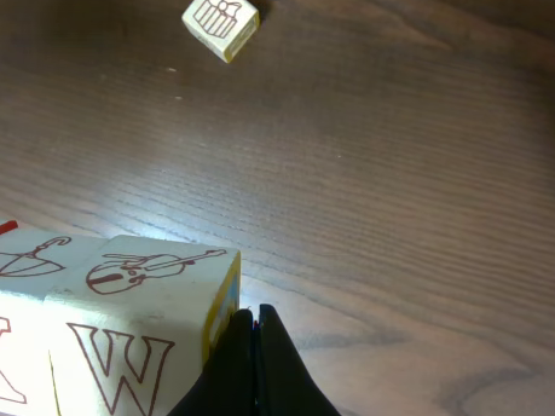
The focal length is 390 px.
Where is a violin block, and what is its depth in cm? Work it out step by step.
Pixel: (140, 308)
Edge pixels: (52, 326), (226, 326)
Apparent span = 226 - 52 = 174 px
Actual span ~ 3.5 cm
Depth = focal length * actual span / apparent span = 390 * 3.5 / 174 = 7.8 cm
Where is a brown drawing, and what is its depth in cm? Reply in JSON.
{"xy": [9, 265], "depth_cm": 9.0}
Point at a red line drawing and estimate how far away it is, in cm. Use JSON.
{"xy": [105, 279], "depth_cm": 8.6}
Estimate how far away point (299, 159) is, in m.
0.245
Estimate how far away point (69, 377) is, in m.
0.082
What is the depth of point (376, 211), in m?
0.246
